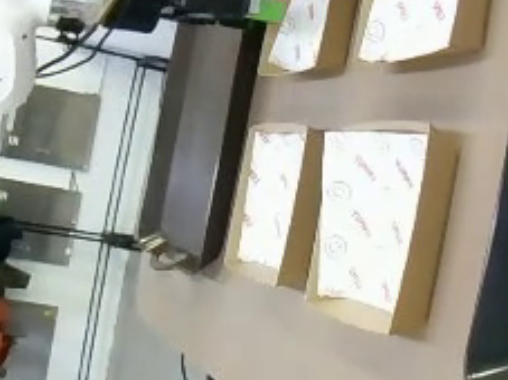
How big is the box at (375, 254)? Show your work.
Real size: about 15.0 cm
Edge pixels: (365, 330), (394, 124)
Apparent size = sqrt((394 - 365)^2 + (330 - 124)^2) = 208 px
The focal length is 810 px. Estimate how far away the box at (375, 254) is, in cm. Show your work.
Distance = focal length * real size / apparent size = 810 * 15.0 / 208 = 58.4 cm
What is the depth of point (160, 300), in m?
1.096
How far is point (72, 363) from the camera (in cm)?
426.0
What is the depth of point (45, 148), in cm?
403.9
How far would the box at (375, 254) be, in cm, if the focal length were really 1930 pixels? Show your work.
Distance = focal length * real size / apparent size = 1930 * 15.0 / 208 = 139.2 cm
